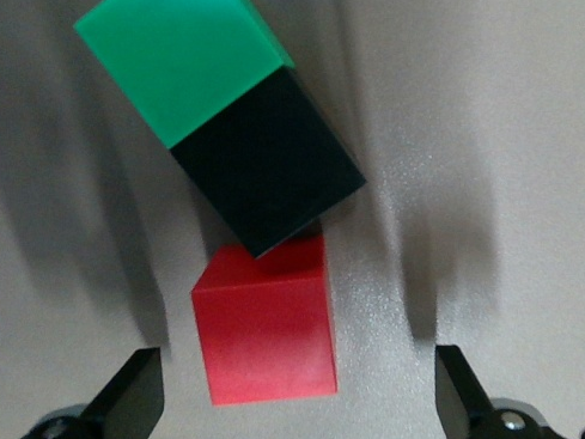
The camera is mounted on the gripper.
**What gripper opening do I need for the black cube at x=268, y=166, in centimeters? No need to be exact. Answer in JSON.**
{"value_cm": 3}

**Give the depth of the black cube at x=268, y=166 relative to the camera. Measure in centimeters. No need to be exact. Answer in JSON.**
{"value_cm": 11}

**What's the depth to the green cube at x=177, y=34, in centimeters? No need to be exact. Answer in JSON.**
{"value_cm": 10}

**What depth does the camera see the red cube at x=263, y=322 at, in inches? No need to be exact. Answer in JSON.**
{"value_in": 5}

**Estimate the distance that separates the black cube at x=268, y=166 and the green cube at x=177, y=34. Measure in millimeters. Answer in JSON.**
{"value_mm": 35}

